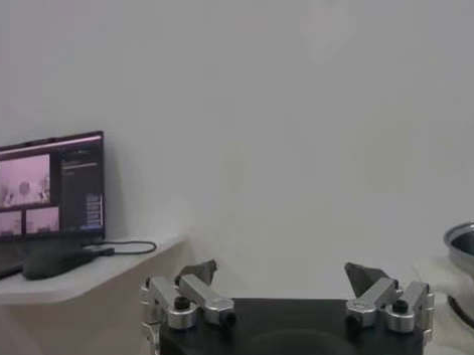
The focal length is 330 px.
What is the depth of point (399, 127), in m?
0.663
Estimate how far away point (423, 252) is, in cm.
66.5
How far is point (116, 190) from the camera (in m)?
0.808
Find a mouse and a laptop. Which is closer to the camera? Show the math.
Mouse: at (47, 263), depth ~ 49.6 cm
Laptop: at (42, 202), depth ~ 80.0 cm
Comparison: 49.6 < 80.0
Closer: mouse
